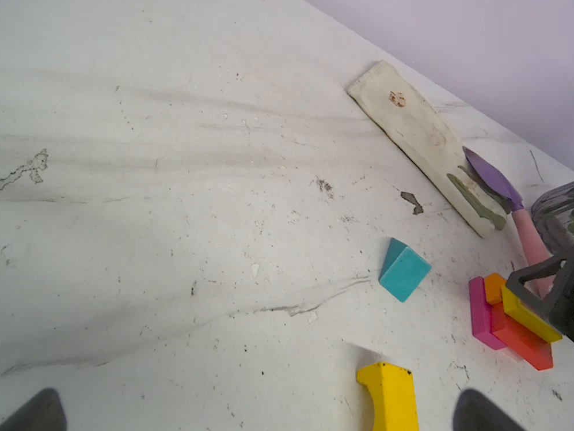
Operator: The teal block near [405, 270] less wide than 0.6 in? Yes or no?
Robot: no
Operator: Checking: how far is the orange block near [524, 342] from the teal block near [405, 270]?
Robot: About 5.2 in, straight-line.
